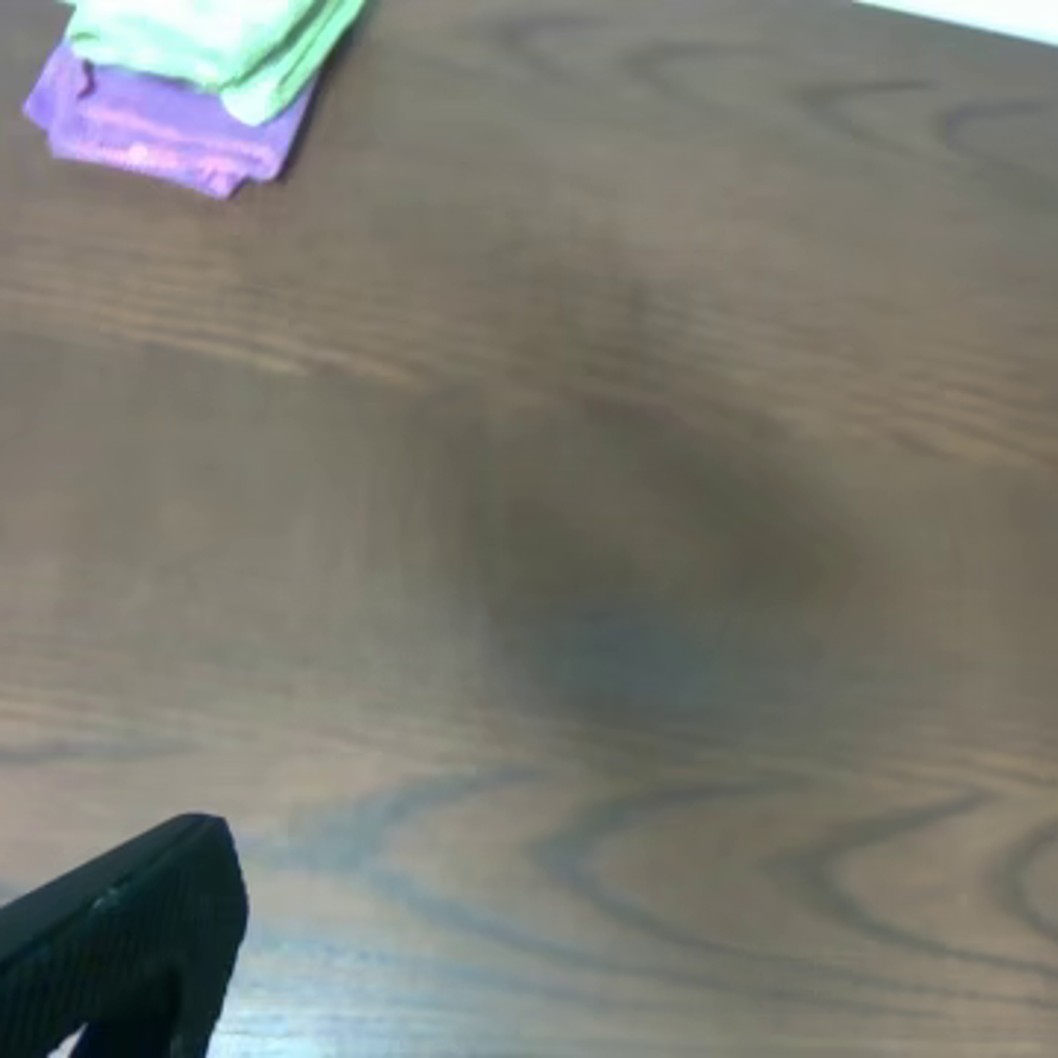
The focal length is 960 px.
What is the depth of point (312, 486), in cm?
44.9
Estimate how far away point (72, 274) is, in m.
0.465
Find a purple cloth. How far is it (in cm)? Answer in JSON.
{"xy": [124, 119], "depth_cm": 47.1}
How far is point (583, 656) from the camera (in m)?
0.444
